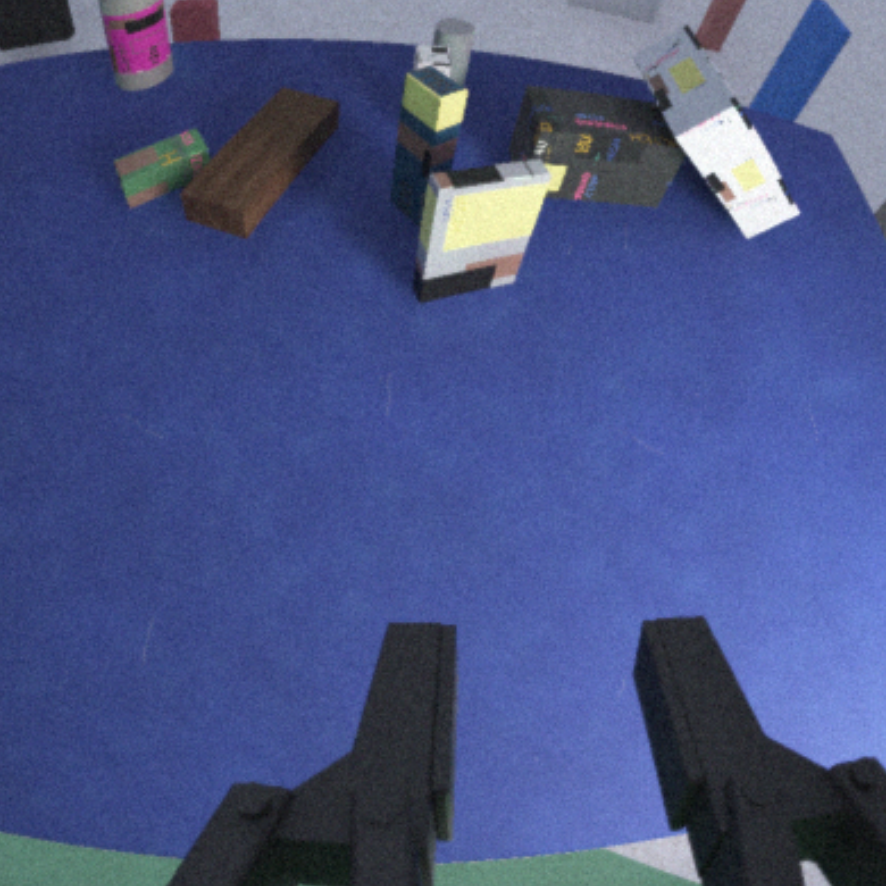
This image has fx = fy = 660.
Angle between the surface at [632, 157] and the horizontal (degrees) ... 90°
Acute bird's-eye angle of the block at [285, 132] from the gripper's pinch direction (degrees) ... 70°
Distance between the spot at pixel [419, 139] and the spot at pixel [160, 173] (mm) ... 154 mm
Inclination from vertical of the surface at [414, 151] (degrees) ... 0°
